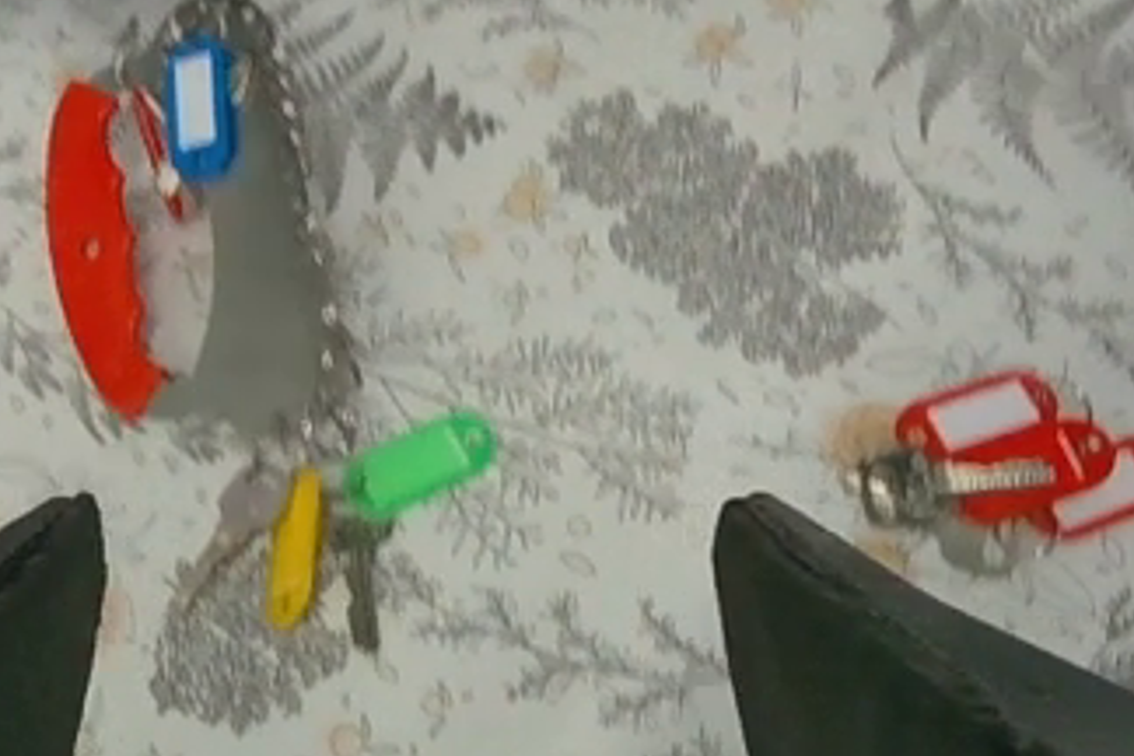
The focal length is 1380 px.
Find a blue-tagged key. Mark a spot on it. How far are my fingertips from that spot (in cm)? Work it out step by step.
Where the fingertips would meet: pixel (412, 523), depth ≈ 14.9 cm
Blue-tagged key: pixel (201, 71), depth ≈ 46.2 cm
Ahead = object depth - fingertip depth = 46.2 - 14.9 = 31.3 cm
Right of the fingertips ≈ -7.3 cm
Down from the fingertips ≈ -11.3 cm
Straight-line distance = √(ahead² + right² + down²) = √(31.3² + (-7.3)² + (-11.3)²) = 34.1 cm
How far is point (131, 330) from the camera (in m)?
0.446
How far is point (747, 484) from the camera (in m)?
0.405
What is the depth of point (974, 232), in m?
0.442
